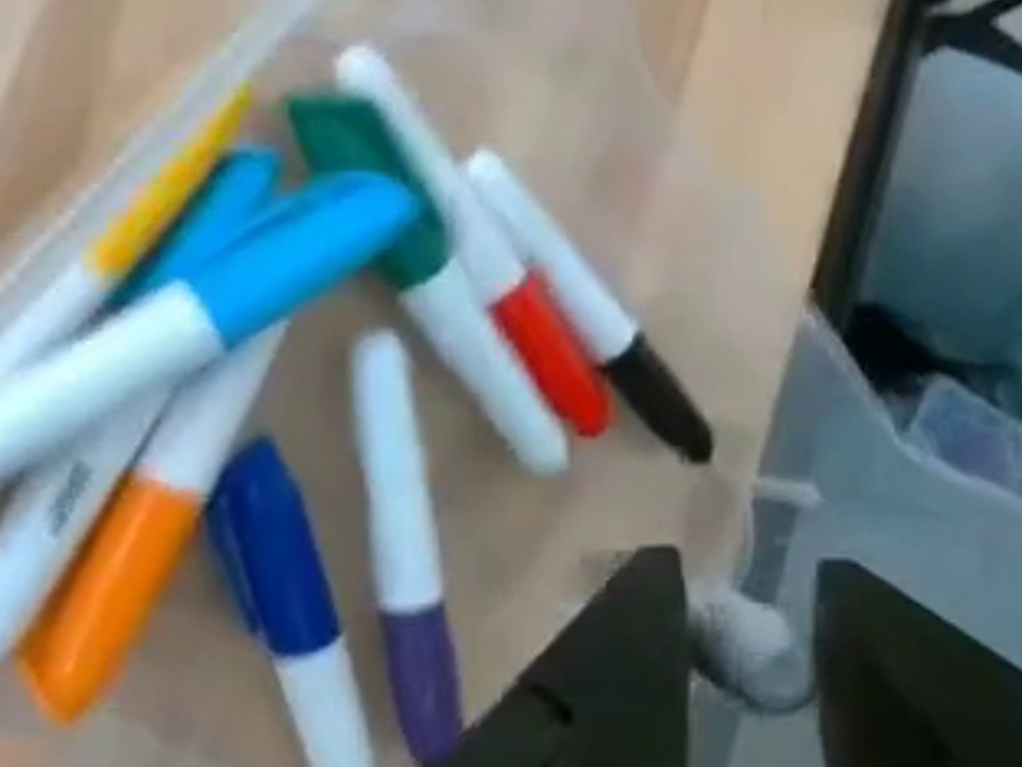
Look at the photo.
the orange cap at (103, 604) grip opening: 1.3 centimetres.
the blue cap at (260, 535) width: 1.5 centimetres.
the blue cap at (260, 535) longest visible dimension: 3.6 centimetres.
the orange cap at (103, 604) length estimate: 3.7 centimetres.
